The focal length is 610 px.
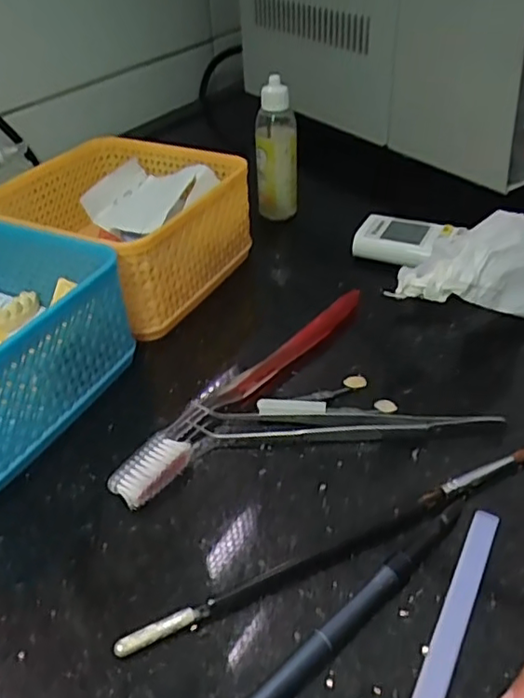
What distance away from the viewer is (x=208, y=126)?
0.745 metres

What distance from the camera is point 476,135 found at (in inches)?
27.47

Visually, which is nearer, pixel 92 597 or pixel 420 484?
pixel 92 597

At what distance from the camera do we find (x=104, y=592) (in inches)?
9.08

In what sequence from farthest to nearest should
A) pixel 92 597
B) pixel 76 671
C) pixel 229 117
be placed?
pixel 229 117 > pixel 92 597 > pixel 76 671

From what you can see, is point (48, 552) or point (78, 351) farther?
point (78, 351)

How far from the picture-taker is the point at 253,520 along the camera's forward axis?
0.253 metres

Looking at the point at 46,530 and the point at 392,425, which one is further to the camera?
the point at 392,425

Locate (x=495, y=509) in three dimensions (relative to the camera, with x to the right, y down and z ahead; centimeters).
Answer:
(9.6, 6.6, 25.0)

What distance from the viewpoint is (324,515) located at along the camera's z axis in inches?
10.03

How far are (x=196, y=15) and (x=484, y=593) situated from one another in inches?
31.59

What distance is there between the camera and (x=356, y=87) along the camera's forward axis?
24.13 inches

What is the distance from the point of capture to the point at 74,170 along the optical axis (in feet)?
1.417

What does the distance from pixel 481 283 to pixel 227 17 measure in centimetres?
48.9

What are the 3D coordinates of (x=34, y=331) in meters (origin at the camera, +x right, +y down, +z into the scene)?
(-0.099, -0.007, 0.268)

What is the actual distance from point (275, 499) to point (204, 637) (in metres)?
0.066

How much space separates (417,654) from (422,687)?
1.1cm

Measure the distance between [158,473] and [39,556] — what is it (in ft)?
0.187

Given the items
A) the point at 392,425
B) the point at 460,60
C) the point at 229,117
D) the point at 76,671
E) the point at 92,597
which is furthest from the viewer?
the point at 229,117

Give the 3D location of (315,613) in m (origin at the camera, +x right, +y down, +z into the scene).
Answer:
(0.020, 0.096, 0.220)

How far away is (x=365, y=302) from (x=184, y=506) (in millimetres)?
170

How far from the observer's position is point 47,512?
26.4 cm

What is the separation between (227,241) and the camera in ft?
1.285
